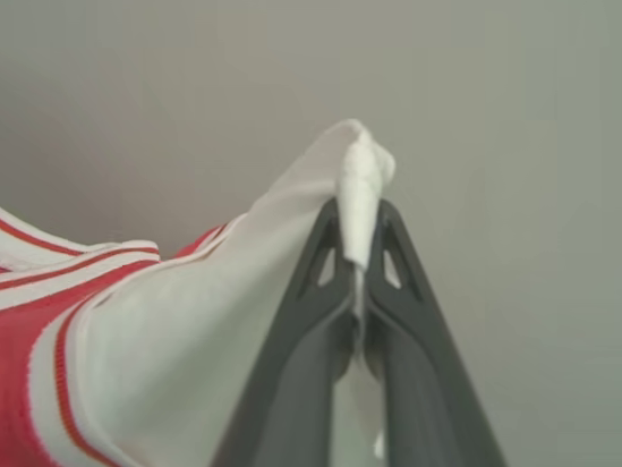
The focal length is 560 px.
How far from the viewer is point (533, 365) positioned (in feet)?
1.15

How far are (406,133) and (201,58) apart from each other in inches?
4.91

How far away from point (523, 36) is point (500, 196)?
0.08m

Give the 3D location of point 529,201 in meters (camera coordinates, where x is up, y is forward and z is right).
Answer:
(0.017, 0.284, 0.114)

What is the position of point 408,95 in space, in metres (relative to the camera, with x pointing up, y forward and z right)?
(0.070, 0.276, 0.050)

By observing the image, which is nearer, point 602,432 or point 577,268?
point 577,268

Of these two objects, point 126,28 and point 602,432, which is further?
point 602,432

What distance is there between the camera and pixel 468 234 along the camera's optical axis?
0.30 metres

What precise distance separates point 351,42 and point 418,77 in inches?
1.52

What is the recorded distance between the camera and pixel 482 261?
12.31 inches

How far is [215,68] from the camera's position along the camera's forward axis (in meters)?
0.31

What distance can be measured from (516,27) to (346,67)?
0.286 feet

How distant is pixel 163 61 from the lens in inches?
12.67

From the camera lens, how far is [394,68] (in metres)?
0.27

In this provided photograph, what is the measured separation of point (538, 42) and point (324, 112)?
0.11m

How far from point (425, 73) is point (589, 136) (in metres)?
0.09

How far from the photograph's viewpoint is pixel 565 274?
30.2cm

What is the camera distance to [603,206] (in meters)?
0.28

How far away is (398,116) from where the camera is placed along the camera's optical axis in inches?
11.01

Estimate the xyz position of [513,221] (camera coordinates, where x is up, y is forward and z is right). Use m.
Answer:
(0.006, 0.293, 0.108)
